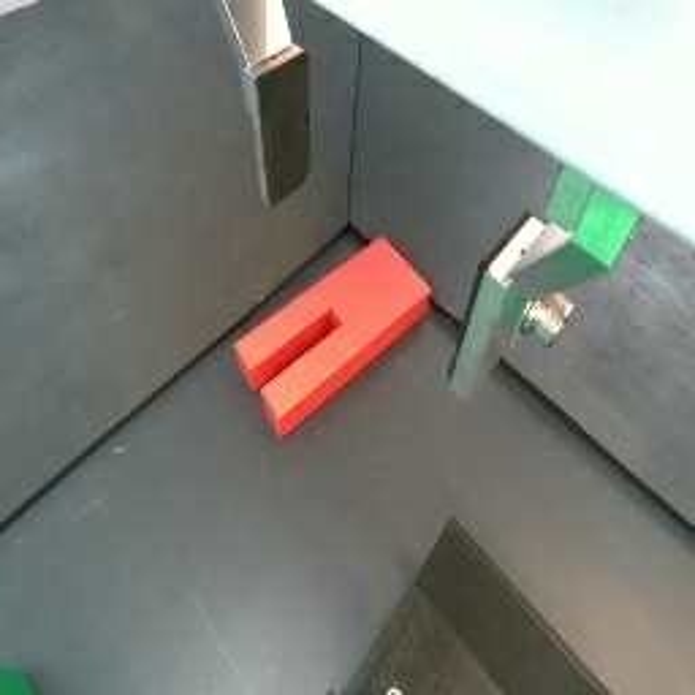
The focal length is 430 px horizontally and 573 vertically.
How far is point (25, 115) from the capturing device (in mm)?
275

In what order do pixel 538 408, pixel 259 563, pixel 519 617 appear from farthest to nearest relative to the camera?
pixel 538 408, pixel 259 563, pixel 519 617

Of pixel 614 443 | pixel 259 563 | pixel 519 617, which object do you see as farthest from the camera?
pixel 614 443

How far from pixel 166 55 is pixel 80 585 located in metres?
0.285

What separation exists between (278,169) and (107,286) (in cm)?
19.7

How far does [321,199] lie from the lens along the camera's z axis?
39.2 centimetres

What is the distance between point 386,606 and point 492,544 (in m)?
0.078

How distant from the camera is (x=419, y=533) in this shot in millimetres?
283

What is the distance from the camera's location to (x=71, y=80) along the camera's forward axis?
0.287 metres

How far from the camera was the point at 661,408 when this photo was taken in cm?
28.4

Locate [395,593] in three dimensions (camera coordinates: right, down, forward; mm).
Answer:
(35, 114, 266)

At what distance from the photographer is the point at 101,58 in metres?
0.296

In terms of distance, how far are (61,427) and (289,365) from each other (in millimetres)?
164

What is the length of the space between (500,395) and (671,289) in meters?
0.123

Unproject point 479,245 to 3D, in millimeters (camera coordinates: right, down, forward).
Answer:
(114, -64, 346)

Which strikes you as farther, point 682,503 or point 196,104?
point 196,104

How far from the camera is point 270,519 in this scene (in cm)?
28.7

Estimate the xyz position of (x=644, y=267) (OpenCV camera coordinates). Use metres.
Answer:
(0.211, -0.043, 0.290)

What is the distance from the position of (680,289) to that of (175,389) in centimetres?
36.4

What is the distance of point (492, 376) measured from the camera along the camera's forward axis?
0.340m

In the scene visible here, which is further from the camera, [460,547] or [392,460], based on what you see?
[392,460]

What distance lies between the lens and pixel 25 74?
0.900 feet

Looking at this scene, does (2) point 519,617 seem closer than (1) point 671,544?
Yes
